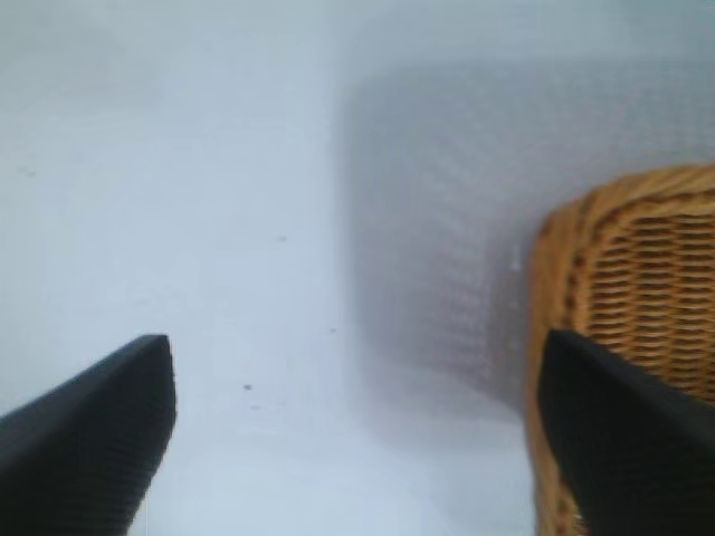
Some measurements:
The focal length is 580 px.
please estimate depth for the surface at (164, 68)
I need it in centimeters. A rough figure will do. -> Approximately 24 centimeters
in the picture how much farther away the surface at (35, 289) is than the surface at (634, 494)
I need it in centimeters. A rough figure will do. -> Approximately 17 centimeters
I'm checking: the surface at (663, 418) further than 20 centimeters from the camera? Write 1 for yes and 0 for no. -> 0
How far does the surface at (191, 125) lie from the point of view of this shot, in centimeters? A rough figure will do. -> Approximately 25 centimeters
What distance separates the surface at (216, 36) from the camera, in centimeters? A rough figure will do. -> Approximately 24 centimeters
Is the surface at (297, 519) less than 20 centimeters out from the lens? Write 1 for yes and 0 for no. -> 0
